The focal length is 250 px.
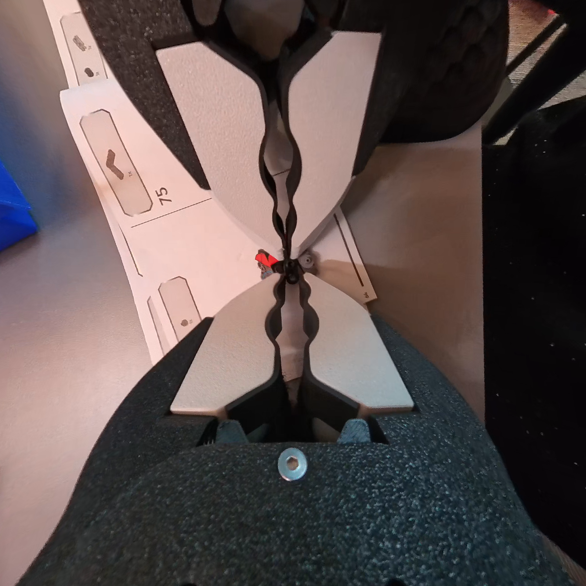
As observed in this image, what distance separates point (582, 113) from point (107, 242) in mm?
335

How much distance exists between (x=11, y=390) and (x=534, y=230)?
0.330 metres

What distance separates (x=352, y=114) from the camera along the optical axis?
3.25 inches

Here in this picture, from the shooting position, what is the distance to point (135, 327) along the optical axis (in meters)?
0.147

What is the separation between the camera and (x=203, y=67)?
6.9cm

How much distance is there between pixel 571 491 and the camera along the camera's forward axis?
0.136 m

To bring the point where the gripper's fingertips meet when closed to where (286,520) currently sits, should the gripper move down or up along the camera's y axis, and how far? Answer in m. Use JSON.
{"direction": "down", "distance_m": 0.048}

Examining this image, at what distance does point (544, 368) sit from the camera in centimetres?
14.5

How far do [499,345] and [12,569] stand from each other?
0.317 meters

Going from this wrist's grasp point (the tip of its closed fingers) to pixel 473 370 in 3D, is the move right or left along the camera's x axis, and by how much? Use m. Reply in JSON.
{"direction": "right", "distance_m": 0.117}

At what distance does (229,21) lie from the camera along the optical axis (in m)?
0.071

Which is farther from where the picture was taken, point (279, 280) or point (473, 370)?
point (473, 370)

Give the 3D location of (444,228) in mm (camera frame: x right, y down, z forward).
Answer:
(99, -42, 160)

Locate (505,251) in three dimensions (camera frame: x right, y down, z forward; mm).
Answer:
(139, -27, 160)

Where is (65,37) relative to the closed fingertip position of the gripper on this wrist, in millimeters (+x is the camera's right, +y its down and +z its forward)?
(-135, -143, 2)

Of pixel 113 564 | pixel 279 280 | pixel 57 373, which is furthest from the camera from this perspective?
pixel 57 373

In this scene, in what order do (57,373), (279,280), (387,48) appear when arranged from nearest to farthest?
(387,48) < (279,280) < (57,373)

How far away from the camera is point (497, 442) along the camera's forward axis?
157 mm

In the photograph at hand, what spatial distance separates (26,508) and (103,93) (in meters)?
0.245

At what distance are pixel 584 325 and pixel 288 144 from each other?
20.3 cm

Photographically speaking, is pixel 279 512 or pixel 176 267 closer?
pixel 279 512

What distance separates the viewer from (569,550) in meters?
0.140

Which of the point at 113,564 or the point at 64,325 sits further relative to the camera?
the point at 64,325

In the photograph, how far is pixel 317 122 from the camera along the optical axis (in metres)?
0.083

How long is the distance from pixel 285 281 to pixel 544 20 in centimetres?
163.0

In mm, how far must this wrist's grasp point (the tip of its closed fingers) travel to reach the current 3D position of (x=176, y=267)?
71

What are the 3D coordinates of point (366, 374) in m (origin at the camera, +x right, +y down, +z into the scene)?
(0.022, 0.024, 0.072)
